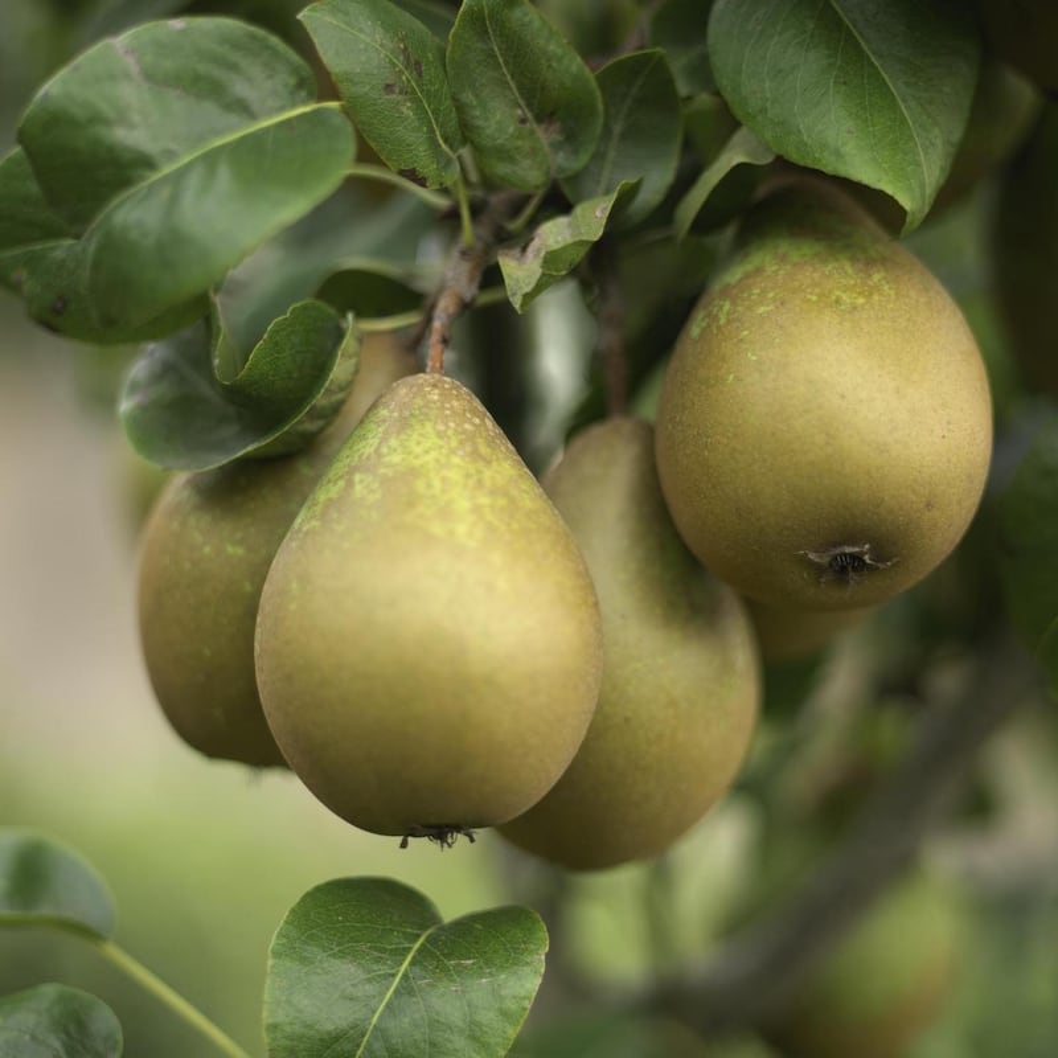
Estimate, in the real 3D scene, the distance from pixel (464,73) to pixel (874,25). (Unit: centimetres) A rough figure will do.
9 cm
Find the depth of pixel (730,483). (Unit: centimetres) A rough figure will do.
47 cm
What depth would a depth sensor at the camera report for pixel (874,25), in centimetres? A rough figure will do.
49 cm
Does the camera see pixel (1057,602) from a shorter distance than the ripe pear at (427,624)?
nope
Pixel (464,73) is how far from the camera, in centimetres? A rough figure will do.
48 cm
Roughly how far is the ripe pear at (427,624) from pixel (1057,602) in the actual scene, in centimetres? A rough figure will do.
20 cm
